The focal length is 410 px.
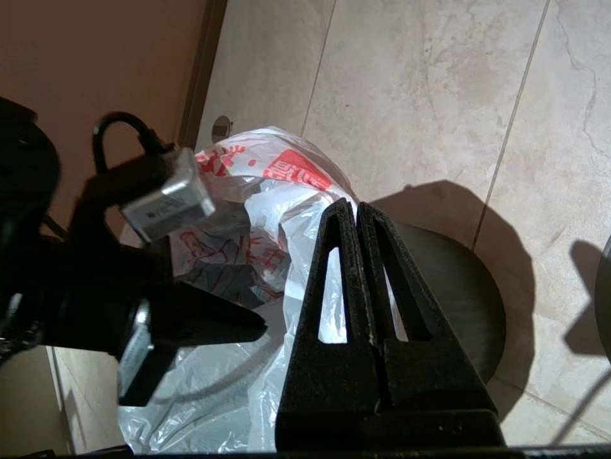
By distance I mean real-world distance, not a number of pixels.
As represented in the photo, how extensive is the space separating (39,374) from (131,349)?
1.384 metres

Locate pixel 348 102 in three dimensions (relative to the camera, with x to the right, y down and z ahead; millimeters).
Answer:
(60, -175, 567)

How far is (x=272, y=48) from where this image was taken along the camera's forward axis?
2.276 ft

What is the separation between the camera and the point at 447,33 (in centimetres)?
46.7

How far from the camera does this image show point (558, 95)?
0.380m

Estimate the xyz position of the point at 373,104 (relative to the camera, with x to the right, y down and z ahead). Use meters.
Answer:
(0.090, -0.164, 0.536)

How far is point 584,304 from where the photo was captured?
0.353 m

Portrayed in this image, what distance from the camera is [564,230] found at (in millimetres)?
369

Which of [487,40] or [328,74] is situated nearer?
[487,40]

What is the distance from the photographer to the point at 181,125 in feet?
2.721

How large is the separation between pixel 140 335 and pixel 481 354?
30.4 centimetres

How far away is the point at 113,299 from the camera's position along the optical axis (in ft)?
0.759

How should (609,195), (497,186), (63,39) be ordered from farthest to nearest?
1. (63,39)
2. (497,186)
3. (609,195)

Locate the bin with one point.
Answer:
(457, 299)

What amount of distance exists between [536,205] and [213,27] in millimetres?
689

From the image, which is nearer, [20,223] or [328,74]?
[20,223]

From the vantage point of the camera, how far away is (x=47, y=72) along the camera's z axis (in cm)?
68.4

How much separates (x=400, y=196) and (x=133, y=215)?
0.356 metres
